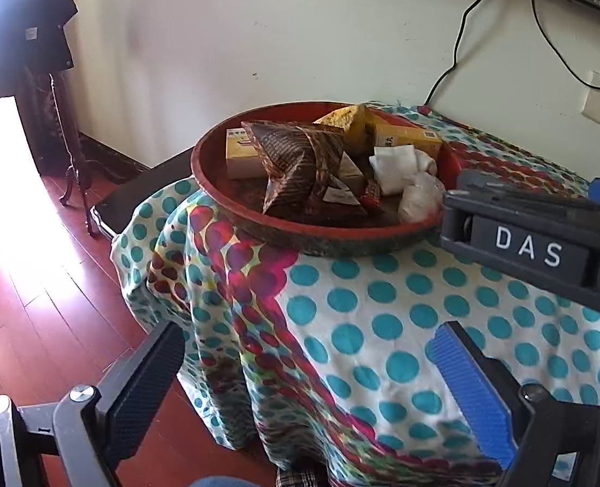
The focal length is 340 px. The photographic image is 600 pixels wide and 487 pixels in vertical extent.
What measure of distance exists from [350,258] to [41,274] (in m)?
1.293

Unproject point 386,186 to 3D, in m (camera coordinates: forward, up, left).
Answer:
(0.364, 0.064, -0.097)

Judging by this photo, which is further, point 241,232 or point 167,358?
point 241,232

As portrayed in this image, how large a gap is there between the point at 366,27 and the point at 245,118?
34.2 cm

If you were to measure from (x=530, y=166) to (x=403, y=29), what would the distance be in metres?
0.347

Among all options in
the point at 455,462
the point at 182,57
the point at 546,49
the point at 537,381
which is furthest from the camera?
the point at 182,57

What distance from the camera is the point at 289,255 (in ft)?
0.980

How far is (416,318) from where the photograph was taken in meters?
0.250

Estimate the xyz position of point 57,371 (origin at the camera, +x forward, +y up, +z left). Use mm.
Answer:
(755, -393, 721)

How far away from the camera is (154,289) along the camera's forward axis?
0.463 meters

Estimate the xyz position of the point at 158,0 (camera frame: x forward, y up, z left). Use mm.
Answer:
(811, 785, 472)

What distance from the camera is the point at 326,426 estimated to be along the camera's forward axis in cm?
34.2

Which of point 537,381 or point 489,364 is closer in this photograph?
point 489,364

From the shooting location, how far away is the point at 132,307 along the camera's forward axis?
545mm

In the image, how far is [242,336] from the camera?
0.331 m

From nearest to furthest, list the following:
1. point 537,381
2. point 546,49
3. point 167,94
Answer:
point 537,381, point 546,49, point 167,94

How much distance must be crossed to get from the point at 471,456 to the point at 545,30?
0.622m

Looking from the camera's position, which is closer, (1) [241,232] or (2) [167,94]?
(1) [241,232]

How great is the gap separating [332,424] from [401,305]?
163mm

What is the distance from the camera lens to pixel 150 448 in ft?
2.142

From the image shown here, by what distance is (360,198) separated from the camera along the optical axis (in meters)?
0.336

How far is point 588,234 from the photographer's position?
6.2 centimetres

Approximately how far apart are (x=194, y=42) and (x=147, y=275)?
29.25 inches
